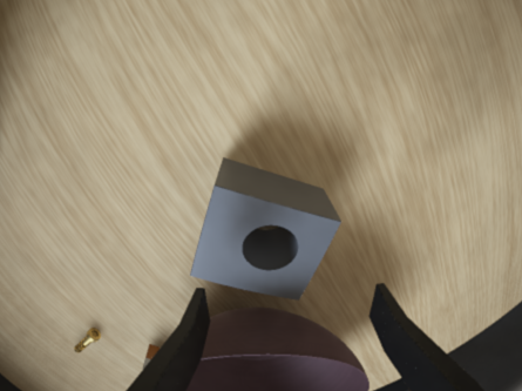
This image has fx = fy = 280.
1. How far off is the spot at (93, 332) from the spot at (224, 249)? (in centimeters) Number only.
22.9
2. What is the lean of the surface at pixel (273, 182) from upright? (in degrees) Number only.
0
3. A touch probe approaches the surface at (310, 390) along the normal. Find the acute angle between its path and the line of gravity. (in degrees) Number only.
61
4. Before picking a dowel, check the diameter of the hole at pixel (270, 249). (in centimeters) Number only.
3.2
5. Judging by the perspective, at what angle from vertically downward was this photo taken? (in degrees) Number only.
25
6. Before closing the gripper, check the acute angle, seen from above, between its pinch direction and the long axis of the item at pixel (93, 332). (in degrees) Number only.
43
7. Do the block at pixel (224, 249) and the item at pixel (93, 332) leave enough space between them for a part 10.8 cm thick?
yes
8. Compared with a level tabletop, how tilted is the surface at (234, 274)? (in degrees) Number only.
0
